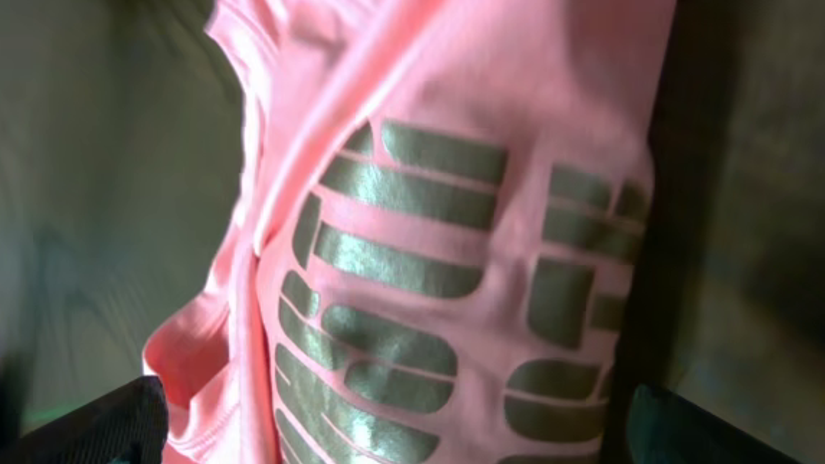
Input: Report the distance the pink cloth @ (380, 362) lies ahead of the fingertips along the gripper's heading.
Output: 20 mm
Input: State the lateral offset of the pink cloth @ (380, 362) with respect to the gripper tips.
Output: 4 mm left
